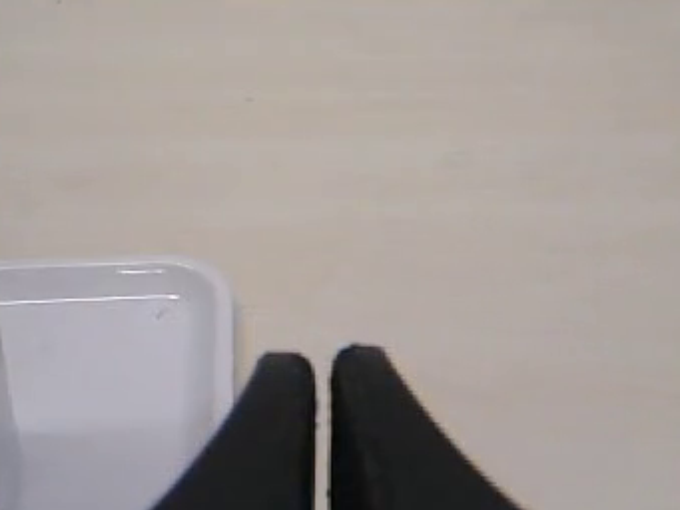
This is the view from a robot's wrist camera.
(1) The surface at [252, 200] vs the surface at [324, 14], which is nearer the lens?
a) the surface at [324, 14]
b) the surface at [252, 200]
Solution: b) the surface at [252, 200]
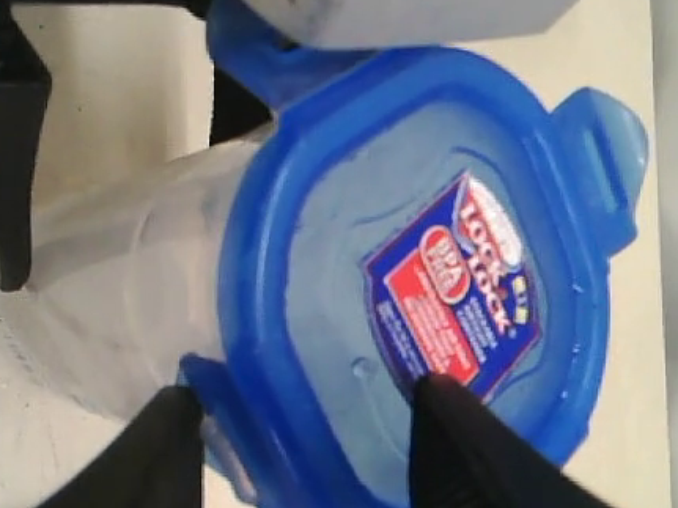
(2) The surface at [367, 208] vs the surface at [677, 165], which is nearer the lens?
a) the surface at [677, 165]
b) the surface at [367, 208]
Solution: b) the surface at [367, 208]
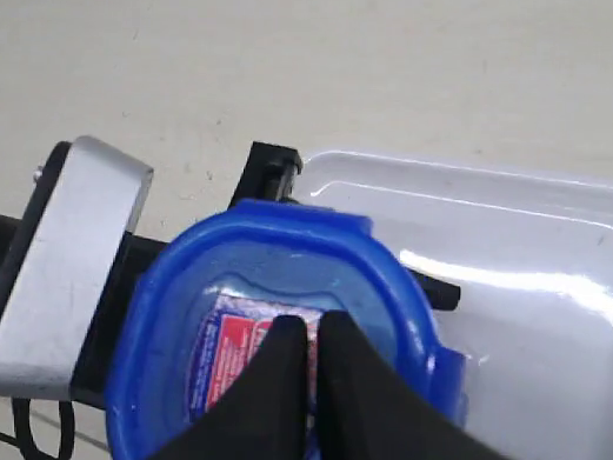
(3) The surface at [159, 20] vs the surface at [117, 231], which is nearer the lens?
a) the surface at [117, 231]
b) the surface at [159, 20]
Solution: a) the surface at [117, 231]
